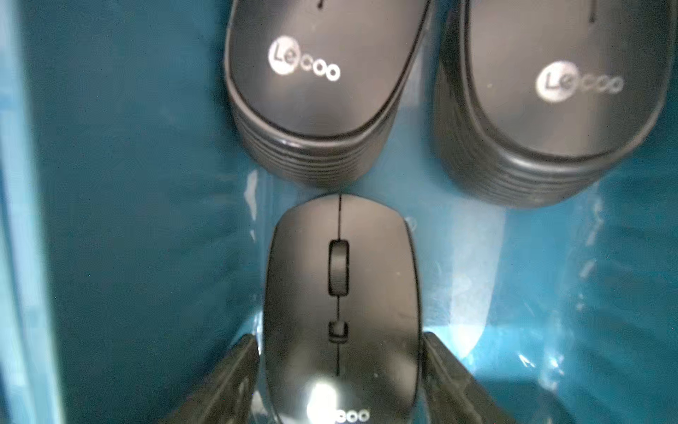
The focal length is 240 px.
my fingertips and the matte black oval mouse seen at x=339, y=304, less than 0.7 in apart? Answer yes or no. No
